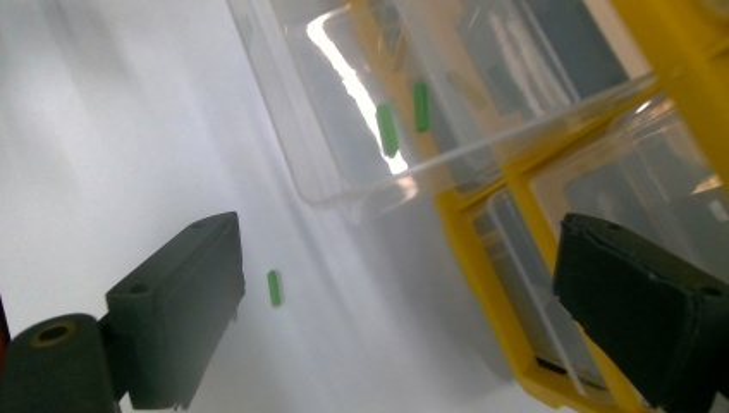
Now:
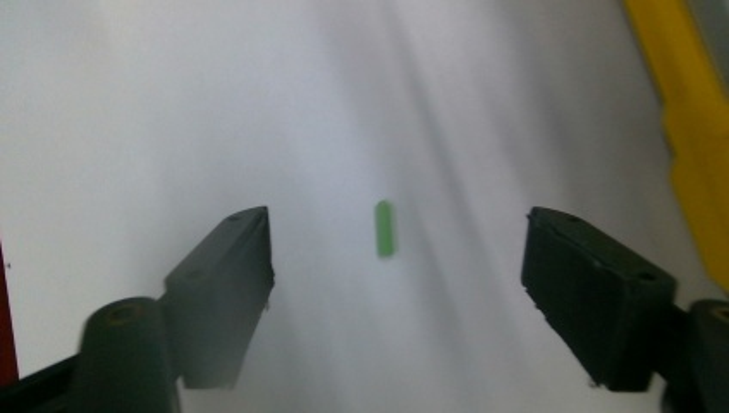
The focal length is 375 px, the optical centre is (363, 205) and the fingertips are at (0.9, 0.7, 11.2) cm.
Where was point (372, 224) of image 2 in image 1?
[266, 284]
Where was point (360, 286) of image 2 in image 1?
[262, 327]
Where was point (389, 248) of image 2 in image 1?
[278, 300]
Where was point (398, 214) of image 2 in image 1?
[283, 278]
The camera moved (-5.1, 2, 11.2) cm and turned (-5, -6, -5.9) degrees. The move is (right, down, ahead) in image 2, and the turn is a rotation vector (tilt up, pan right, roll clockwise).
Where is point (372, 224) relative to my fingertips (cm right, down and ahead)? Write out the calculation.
Match in image 1: (266, 284)
Lens distortion: small
Without the rotation = (266, 284) rotated by (5, 6, 5.9) degrees = (302, 241)
Shift in x = 302 − 372 = -70 px
Pixels from centre = 302 − 363 = -61 px
Depth = (focal length × move right − pixels from centre × move ahead) / shift = (375 × (-5.1) − (-61) × 11.2) / (-70) = (-1912.5 − (-683.2)) / (-70) = -1229.3 / (-70) = 17.6 cm
Right of the camera = (x − centre x) × depth / focal length = (372 − 363) × 17.6 / 375 = 0.4 cm
Down from the camera = (y − centre y) × depth / focal length = (224 − 205) × 17.6 / 375 = 0.9 cm
From the fingertips = (right, down, depth) − fingertips = (0.4, 0.9, 17.6) − (0.9, 0.7, 11.2) = (-0.5, 0.2, 6.4) cm
Between the fingers? no
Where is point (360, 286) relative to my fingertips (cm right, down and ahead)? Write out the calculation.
Match in image 1: (262, 327)
Lens distortion: small
Without the rotation = (262, 327) rotated by (5, 6, 5.9) degrees = (295, 281)
Shift in x = 295 − 360 = -65 px
Pixels from centre = 295 − 363 = -68 px
Depth = (focal length × move right − pixels from centre × move ahead) / shift = (375 × (-5.1) − (-68) × 11.2) / (-65) = (-1912.5 − (-761.6)) / (-65) = -1150.9 / (-65) = 17.7 cm
Right of the camera = (x − centre x) × depth / focal length = (360 − 363) × 17.7 / 375 = -0.1 cm
Down from the camera = (y − centre y) × depth / focal length = (286 − 205) × 17.7 / 375 = 3.8 cm
From the fingertips = (right, down, depth) − fingertips = (-0.1, 3.8, 17.7) − (0.9, 0.7, 11.2) = (-1.0, 3.1, 6.5) cm
Between the fingers? no
